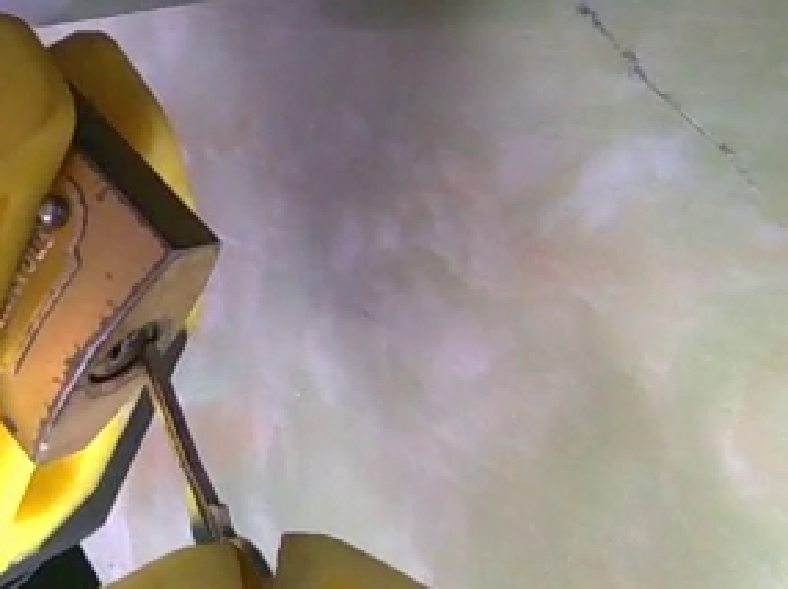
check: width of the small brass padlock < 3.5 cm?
Yes.
